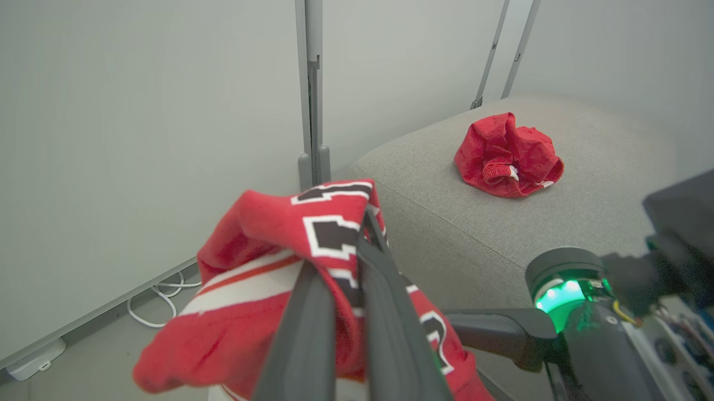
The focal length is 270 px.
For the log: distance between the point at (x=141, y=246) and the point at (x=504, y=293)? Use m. 0.71 m
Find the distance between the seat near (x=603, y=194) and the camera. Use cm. 47 cm
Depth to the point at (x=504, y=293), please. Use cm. 38 cm
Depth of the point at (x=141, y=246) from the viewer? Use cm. 58 cm
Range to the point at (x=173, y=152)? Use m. 0.54 m
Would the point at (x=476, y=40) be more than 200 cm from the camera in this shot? no
